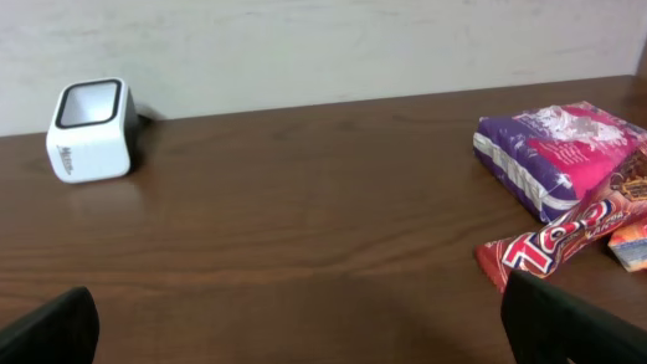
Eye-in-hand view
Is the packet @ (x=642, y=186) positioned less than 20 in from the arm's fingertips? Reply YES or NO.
YES.
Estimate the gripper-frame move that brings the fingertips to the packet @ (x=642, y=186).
10.3 in to the right, 2.6 in down, 7.7 in forward.
